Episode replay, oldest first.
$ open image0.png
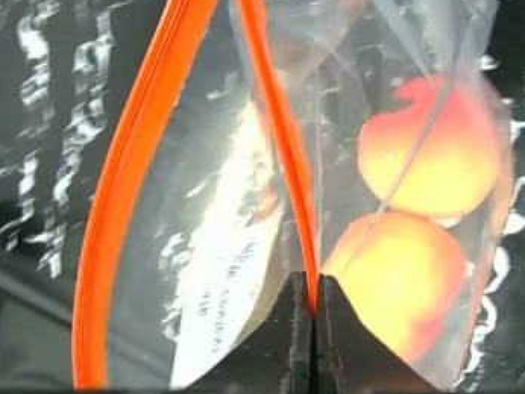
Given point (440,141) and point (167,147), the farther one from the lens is point (167,147).
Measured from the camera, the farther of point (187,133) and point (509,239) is point (187,133).
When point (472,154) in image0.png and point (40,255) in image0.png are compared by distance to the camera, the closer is point (472,154) in image0.png.
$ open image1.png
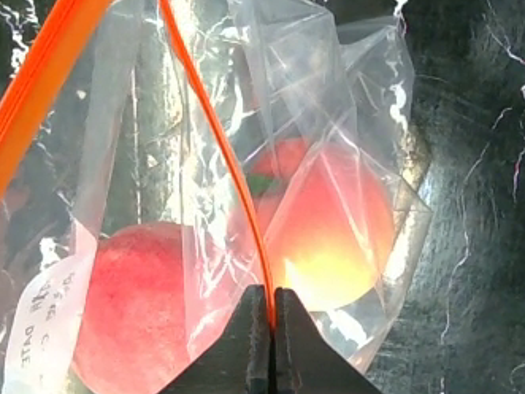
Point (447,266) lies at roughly 312 mm from the camera.
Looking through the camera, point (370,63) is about 283 mm away.
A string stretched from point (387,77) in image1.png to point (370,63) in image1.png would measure 10 mm.
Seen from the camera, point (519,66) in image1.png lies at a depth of 269 mm.
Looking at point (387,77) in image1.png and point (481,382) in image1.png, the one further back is point (481,382) in image1.png.
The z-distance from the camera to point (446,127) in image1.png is 286 mm.
